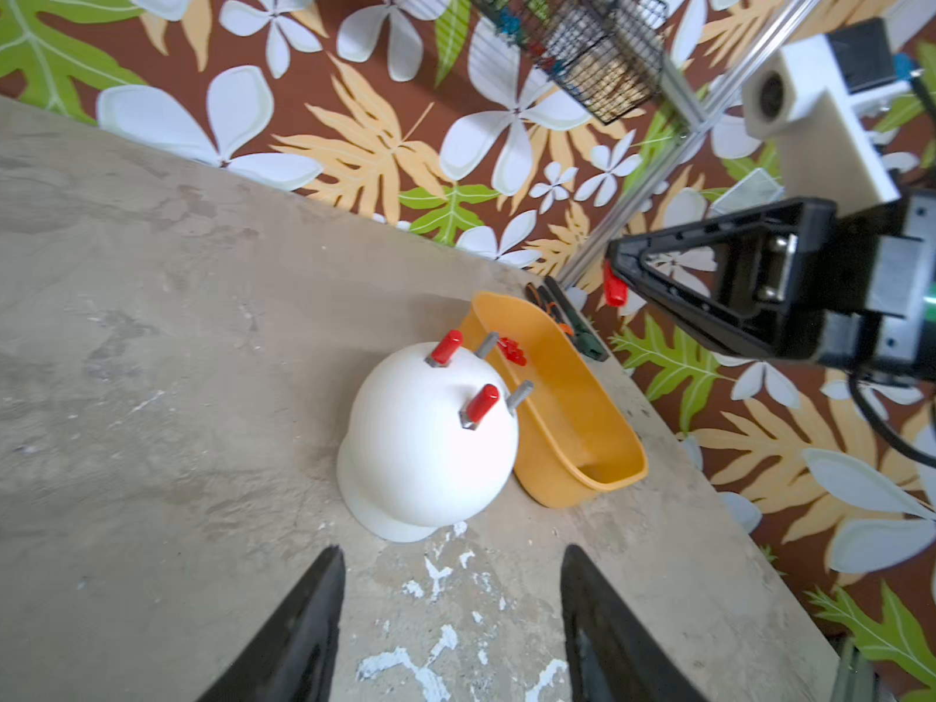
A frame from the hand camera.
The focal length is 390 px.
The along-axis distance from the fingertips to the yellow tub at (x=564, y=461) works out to 198 millimeters.
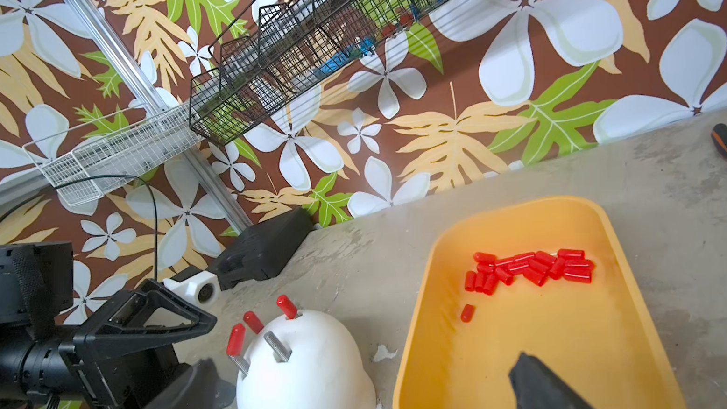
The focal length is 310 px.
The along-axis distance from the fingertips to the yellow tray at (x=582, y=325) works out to 133 millimeters.
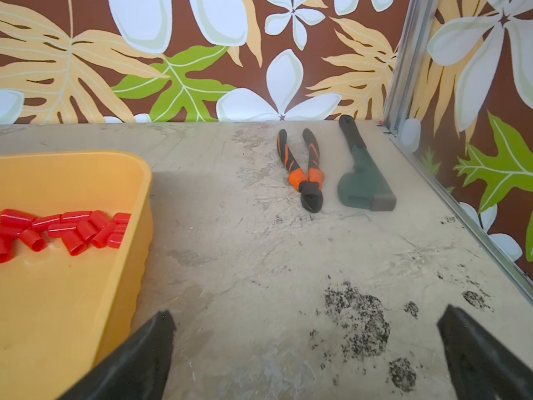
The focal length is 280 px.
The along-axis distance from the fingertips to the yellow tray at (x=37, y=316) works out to 63 millimeters.
